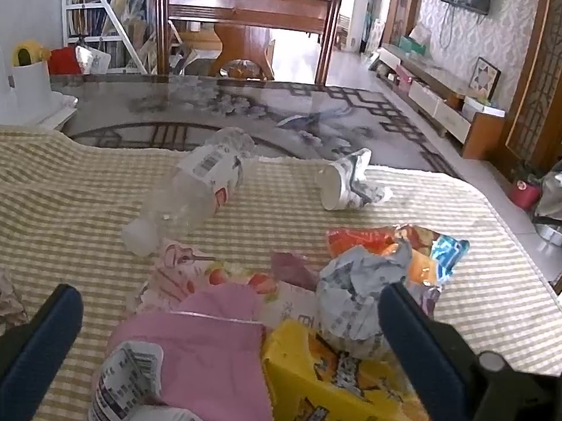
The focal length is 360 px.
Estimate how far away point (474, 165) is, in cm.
222.7
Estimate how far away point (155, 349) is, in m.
0.150
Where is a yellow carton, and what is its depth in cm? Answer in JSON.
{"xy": [345, 405], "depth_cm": 14.9}
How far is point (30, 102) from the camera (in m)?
0.477
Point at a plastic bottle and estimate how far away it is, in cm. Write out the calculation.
Location: (205, 177)
Opposite edges: (171, 173), (211, 216)
Size in pixels = √((211 - 171)² + (216 - 173)²) = 59 px
Actual size ≈ 5.7 cm
Distance = focal length · actual size / size in pixels = 360 · 5.7 / 59 = 34.8 cm
